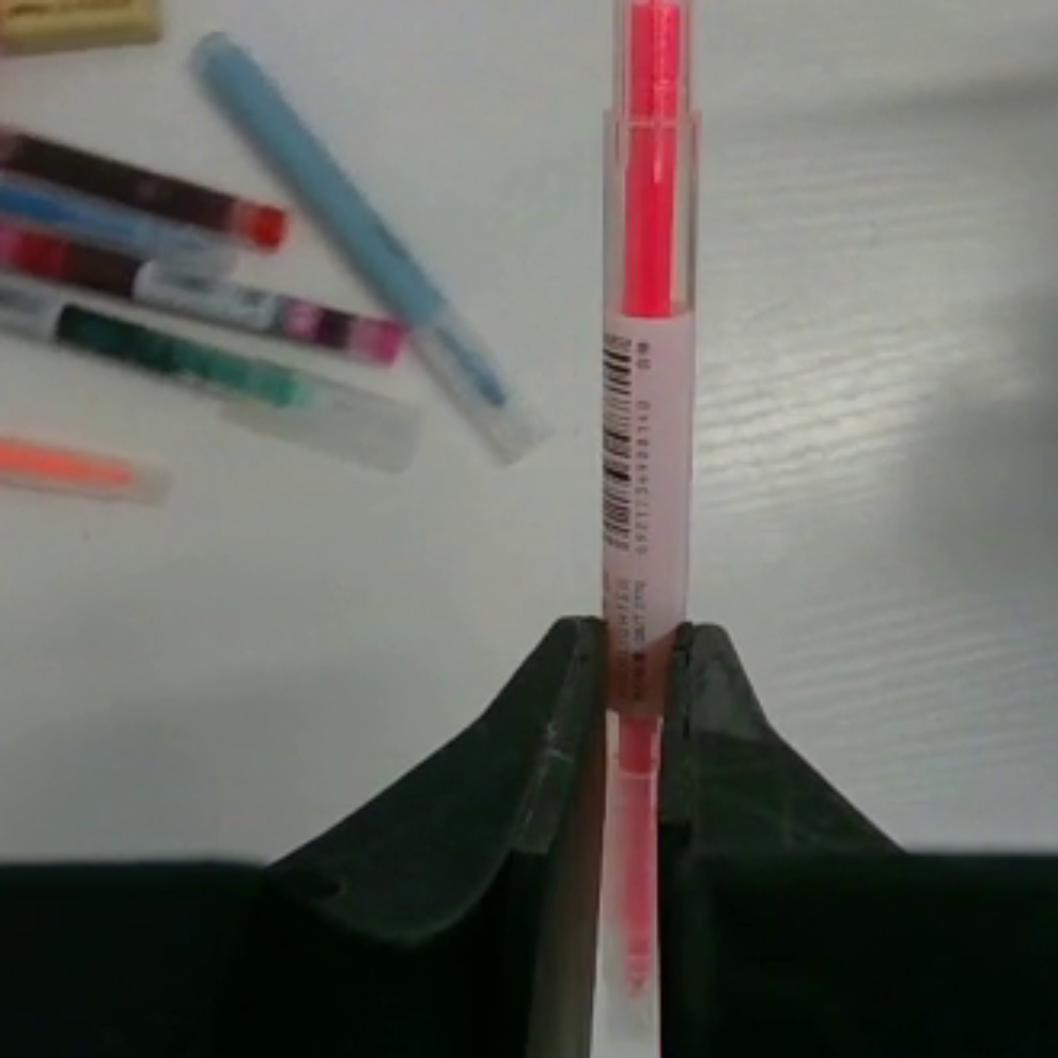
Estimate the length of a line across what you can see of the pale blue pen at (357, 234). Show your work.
Physical size ~ 11.8 cm
Opposite edges: (200, 39), (528, 446)
Apparent size = sqrt((528 - 200)**2 + (446 - 39)**2) = 523 px
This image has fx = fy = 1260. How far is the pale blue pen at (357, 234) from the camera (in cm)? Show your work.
Depth = focal length * physical size / apparent size = 1260 * 11.8 / 523 = 28.4 cm
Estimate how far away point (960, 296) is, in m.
0.307
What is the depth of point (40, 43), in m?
0.274
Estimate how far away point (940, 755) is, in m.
0.302
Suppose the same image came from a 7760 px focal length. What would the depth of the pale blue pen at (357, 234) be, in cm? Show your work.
Depth = focal length * physical size / apparent size = 7760 * 11.8 / 523 = 175.1 cm
